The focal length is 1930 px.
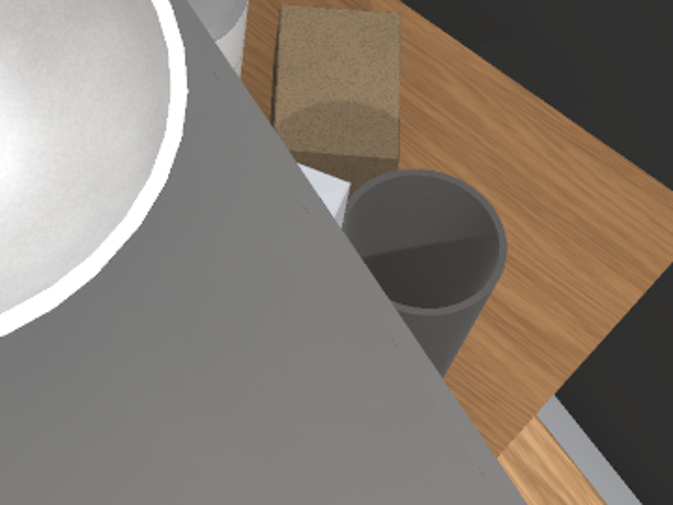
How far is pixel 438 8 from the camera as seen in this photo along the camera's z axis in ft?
4.950

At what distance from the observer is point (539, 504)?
0.829 m

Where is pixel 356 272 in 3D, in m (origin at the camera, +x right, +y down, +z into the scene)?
(0.004, 0.004, 0.373)

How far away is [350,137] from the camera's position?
861 millimetres

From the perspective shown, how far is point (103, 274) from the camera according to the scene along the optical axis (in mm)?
367

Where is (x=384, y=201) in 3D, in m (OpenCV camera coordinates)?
(0.019, -0.021, 0.782)

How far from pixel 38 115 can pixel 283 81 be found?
49.7cm

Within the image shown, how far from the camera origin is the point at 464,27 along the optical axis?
4.881 feet

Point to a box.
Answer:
[339, 90]

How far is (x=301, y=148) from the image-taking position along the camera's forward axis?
85.5 cm

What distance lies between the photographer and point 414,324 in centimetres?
75.0

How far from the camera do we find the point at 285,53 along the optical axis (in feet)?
2.889
